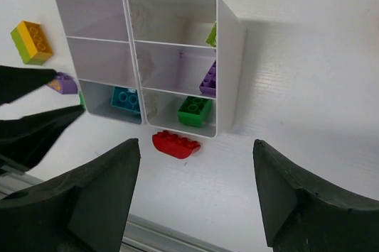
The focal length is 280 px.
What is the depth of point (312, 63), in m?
0.340
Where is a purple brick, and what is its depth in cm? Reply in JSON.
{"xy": [64, 83], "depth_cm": 45.2}
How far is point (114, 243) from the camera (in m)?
0.111
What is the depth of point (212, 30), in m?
0.354
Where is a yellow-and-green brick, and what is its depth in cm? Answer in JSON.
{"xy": [32, 42], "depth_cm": 46.1}
